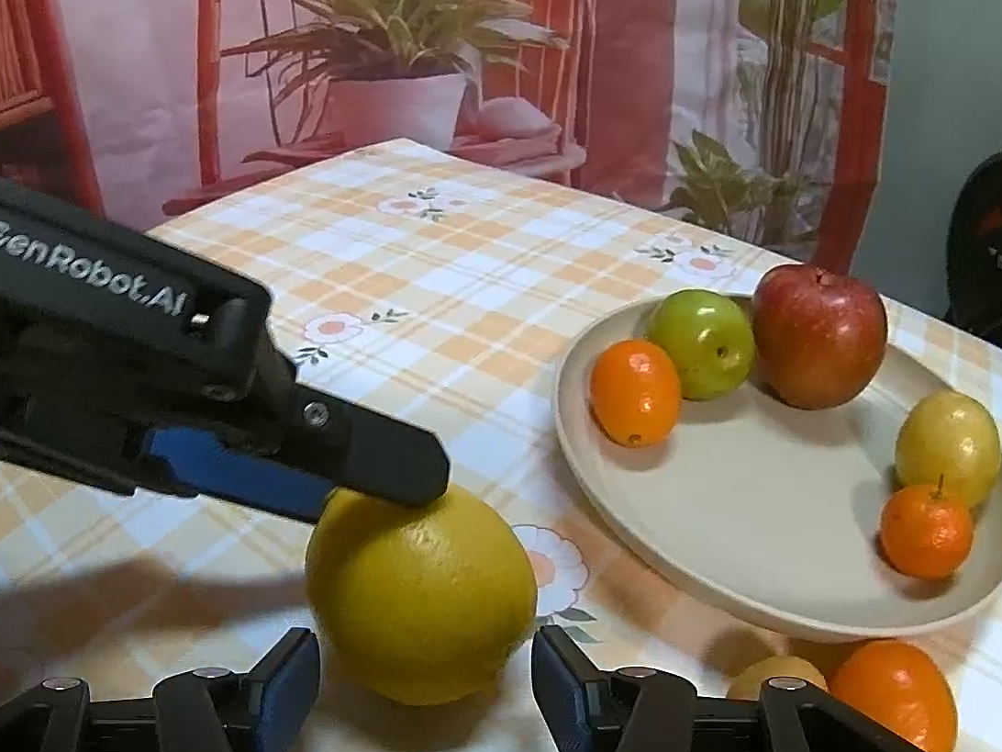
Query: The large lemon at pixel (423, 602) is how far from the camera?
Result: 0.147 m
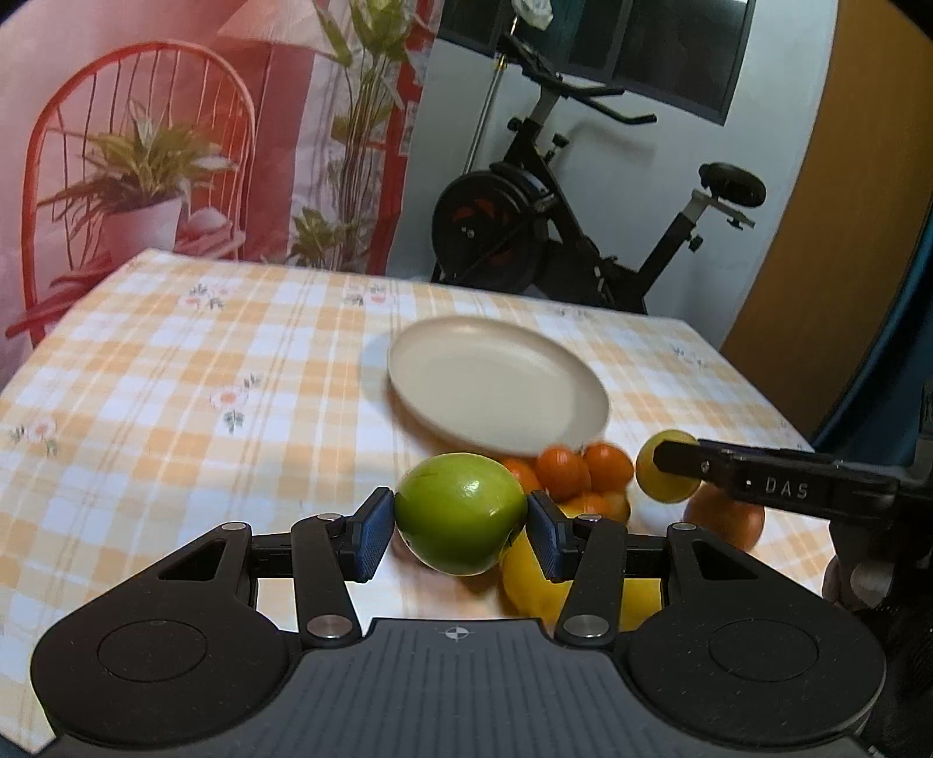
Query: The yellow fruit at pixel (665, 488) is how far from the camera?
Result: 0.235 m
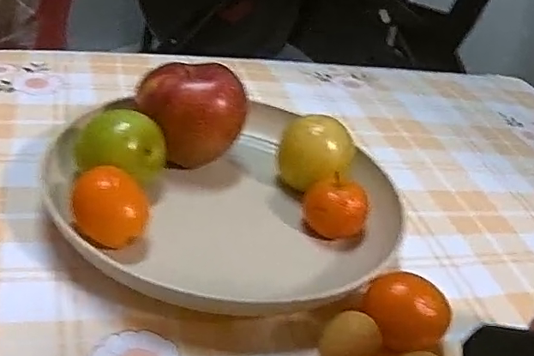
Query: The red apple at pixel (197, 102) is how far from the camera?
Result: 0.341 m
